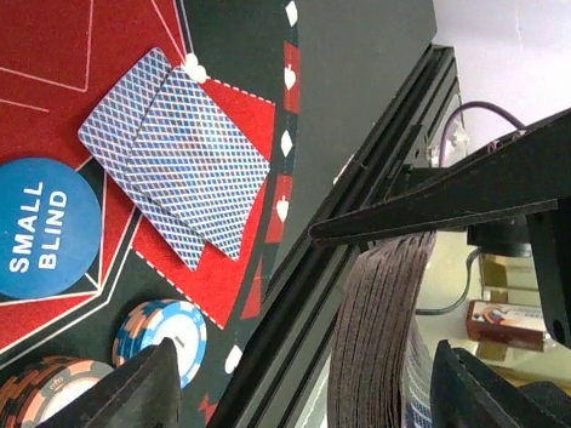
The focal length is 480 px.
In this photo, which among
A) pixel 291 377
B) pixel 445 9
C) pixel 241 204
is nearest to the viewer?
pixel 241 204

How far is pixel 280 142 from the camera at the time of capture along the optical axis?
0.973ft

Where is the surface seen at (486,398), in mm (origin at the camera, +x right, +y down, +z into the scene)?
(29, 27, 68)

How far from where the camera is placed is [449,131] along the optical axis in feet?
1.993

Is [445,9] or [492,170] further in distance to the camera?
[445,9]

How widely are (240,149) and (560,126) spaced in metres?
0.176

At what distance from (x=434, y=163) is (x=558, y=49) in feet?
0.783

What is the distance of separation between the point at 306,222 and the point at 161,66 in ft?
0.506

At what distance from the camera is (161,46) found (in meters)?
0.213

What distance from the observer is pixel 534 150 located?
10.5 cm

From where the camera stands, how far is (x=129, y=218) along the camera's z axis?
0.663 ft

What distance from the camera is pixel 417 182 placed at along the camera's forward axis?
17.17 inches

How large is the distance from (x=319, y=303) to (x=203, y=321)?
14.4cm

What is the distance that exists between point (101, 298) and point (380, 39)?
1.152 ft

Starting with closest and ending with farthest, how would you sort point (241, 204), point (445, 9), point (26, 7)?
point (26, 7) < point (241, 204) < point (445, 9)

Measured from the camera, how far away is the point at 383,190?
439mm

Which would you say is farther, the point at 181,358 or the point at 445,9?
the point at 445,9

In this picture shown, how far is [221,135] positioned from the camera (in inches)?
9.56

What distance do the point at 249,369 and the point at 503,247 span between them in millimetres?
258

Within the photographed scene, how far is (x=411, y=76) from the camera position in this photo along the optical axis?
1.786 feet

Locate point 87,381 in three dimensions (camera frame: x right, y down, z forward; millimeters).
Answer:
(-69, 58, 169)

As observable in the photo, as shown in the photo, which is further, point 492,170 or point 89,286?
point 89,286

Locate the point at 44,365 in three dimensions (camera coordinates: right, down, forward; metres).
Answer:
(-0.082, 0.052, 0.165)
